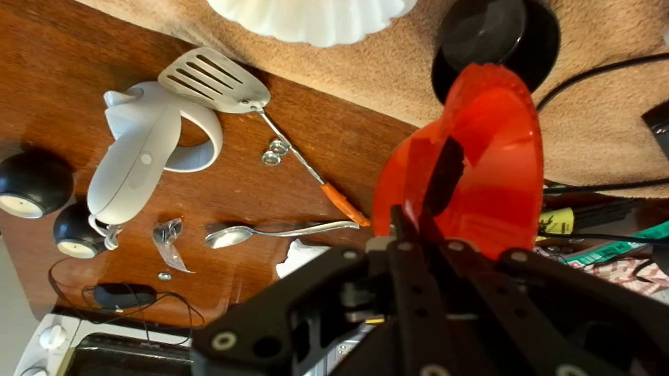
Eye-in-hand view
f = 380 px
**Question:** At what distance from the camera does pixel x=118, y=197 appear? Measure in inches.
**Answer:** roughly 11.3 in

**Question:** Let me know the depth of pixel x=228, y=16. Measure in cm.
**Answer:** roughly 23.0 cm

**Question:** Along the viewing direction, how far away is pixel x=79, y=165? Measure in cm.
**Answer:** roughly 44.2 cm

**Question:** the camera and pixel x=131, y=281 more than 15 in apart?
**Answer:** yep

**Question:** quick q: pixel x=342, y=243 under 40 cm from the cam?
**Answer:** nope

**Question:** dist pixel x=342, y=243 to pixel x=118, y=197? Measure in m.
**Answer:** roughly 0.326 m

